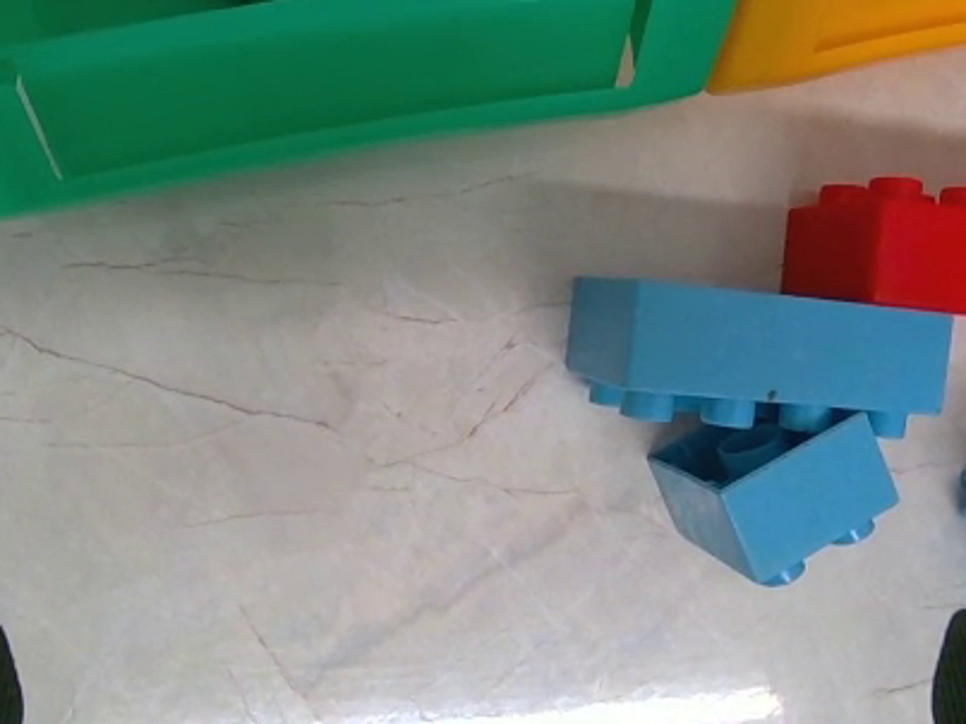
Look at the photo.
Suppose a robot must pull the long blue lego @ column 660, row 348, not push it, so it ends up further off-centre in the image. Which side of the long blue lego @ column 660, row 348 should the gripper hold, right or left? right
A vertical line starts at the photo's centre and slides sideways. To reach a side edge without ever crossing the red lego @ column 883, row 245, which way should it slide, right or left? left
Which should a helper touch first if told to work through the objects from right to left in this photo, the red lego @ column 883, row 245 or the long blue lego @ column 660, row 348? the red lego
